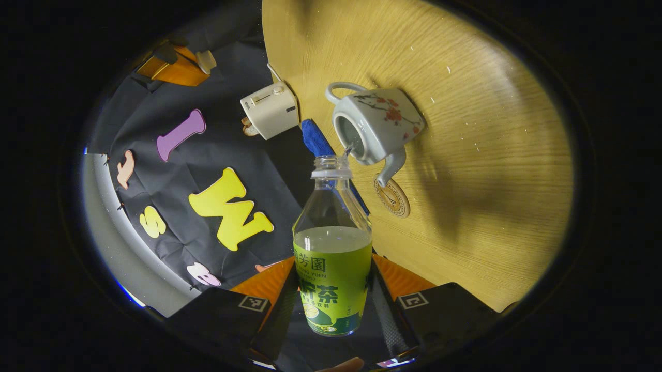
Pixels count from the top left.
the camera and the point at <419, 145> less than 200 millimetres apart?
Yes.
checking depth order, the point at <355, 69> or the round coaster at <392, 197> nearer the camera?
point at <355, 69>
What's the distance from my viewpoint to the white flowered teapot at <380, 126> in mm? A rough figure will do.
95
